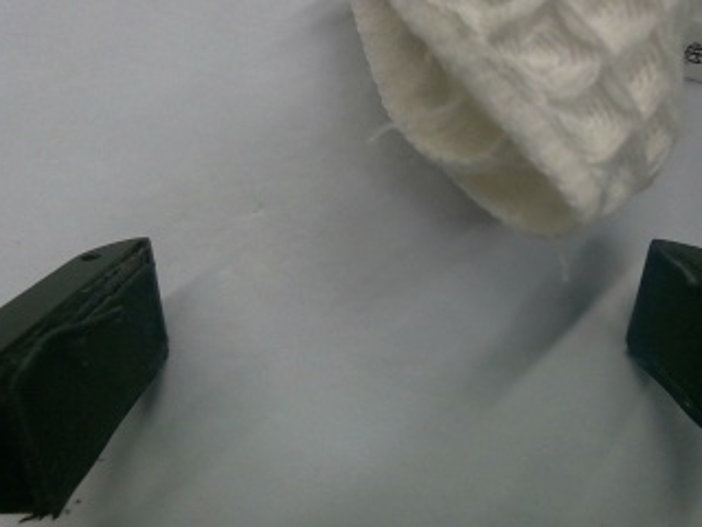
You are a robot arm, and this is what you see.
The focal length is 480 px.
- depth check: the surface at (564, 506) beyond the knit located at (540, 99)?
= yes
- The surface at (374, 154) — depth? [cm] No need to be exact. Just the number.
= 11
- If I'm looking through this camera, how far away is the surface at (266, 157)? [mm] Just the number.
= 112
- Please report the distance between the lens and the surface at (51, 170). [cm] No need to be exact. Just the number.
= 11
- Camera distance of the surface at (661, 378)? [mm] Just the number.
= 75
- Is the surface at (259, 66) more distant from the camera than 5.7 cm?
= yes
